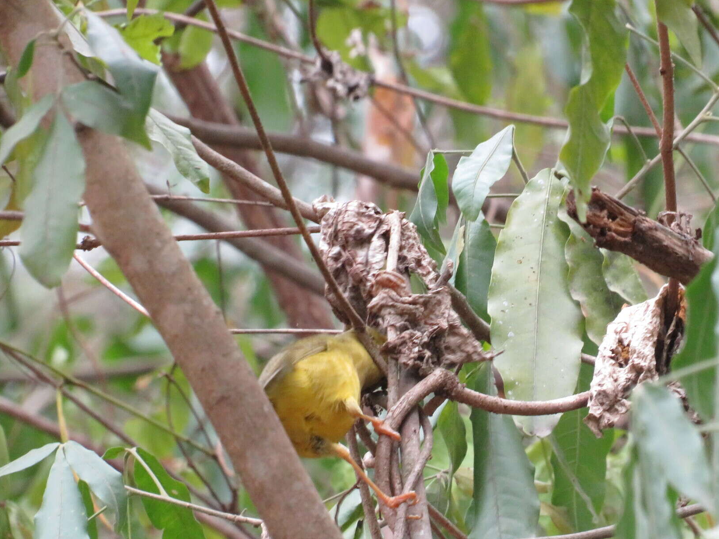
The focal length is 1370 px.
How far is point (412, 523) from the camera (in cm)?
47.8
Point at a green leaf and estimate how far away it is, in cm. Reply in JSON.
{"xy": [536, 302], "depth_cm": 51.1}
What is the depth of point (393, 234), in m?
0.531
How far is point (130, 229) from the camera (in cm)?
41.1
